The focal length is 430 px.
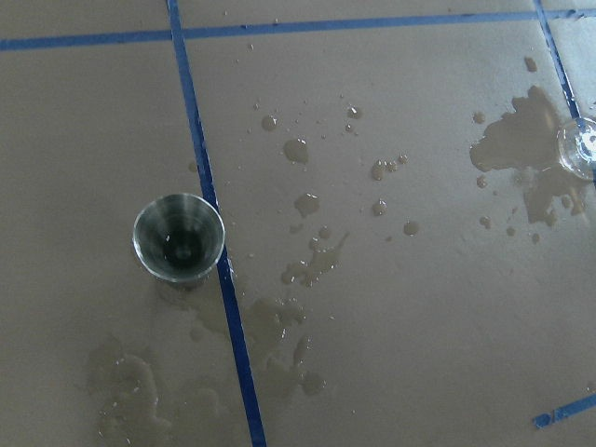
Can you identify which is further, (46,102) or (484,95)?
(484,95)

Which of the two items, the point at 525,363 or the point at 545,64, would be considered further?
the point at 545,64

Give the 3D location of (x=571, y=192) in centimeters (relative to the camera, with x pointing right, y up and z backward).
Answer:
(28.1, 3.5, -44.5)

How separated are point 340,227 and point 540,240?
0.21m

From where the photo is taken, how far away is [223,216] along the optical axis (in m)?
0.36

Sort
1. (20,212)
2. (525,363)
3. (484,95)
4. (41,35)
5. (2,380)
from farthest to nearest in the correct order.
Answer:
(484,95), (525,363), (41,35), (20,212), (2,380)

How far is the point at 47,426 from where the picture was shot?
30.3 cm

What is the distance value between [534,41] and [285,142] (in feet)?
1.02

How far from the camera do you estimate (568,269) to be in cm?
42.5

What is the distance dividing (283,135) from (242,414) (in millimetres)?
234

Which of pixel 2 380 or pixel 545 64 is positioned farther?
pixel 545 64

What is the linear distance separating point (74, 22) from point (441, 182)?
0.35 m

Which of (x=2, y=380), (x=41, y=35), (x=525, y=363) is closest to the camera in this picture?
(x=2, y=380)

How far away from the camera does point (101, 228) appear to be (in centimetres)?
33.6

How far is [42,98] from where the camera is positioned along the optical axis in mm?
345

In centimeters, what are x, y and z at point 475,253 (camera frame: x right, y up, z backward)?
(16.5, -2.6, -40.5)

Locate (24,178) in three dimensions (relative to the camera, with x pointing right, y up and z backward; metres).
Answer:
(-0.210, 0.036, -0.331)

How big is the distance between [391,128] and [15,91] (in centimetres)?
32.1

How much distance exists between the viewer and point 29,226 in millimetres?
325

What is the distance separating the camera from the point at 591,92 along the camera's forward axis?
47.8 cm

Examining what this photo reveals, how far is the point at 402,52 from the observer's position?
43.1 cm

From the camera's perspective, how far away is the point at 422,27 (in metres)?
0.44

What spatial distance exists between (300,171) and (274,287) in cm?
10.4
